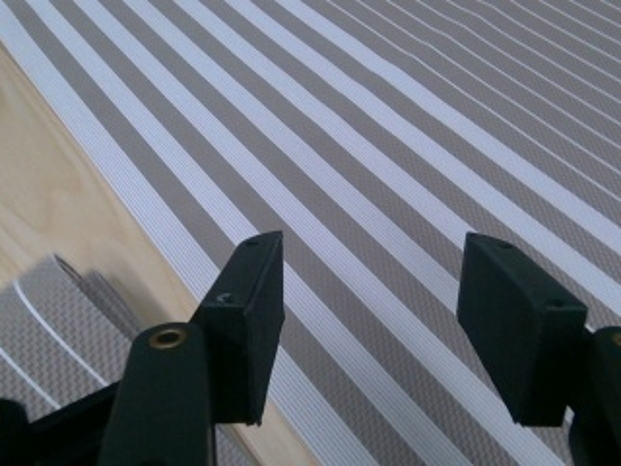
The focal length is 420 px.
the spot at (158,278) z distance from camera - 18cm
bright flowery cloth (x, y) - not in the image
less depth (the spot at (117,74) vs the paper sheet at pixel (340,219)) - not in frame
line length the larger striped cloth at pixel (464,146) to the spot at (68,175) - 19cm
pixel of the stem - not in the image
